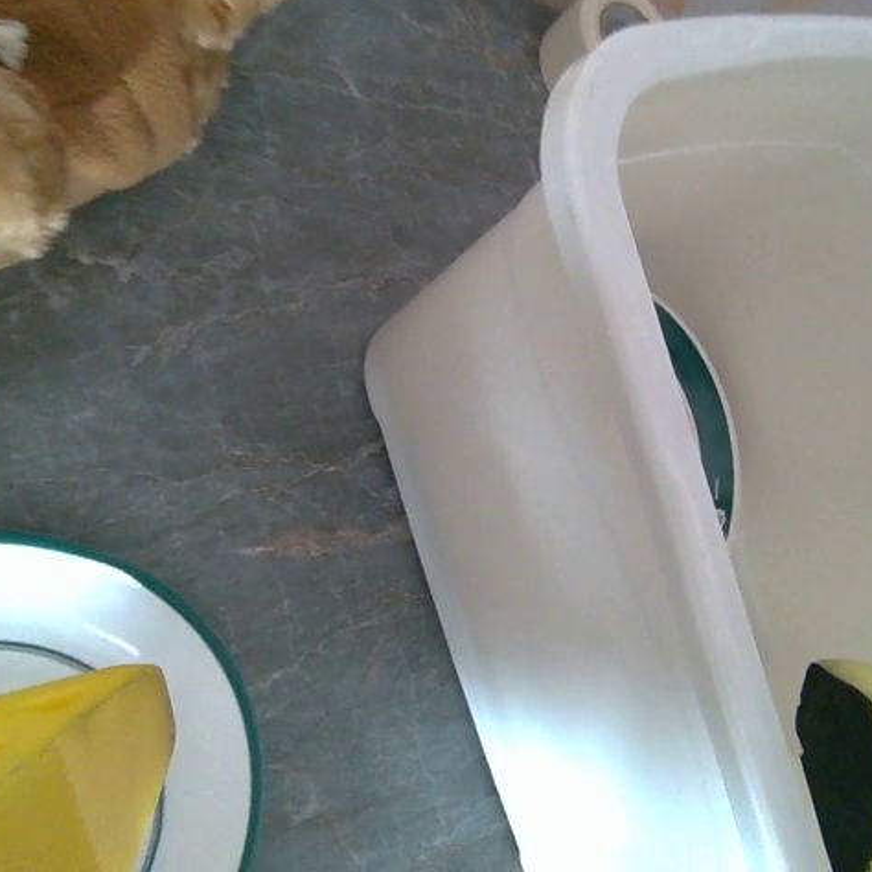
Benchmarked against the brown teddy bear @ (92, 89), is the tape roll @ (578, 21) farther or closer from the viewer's standpoint? farther
Relative to the gripper, is the brown teddy bear @ (92, 89) positioned on the left or the right in this image? left
Where is the white plastic bin @ (819, 186) relative to the brown teddy bear @ (92, 89) in the image, left or right? right
Should the tape roll @ (578, 21) be moved right in order to line up with the stationary gripper? Return a boolean. False
To reach the white plastic bin @ (819, 186), which is stationary, would the brown teddy bear @ (92, 89) move closer to the camera or farther from the camera? farther
